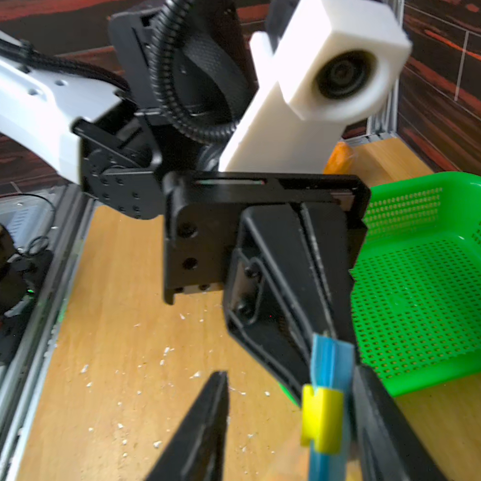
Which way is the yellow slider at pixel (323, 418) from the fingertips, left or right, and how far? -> Right 0.011 m
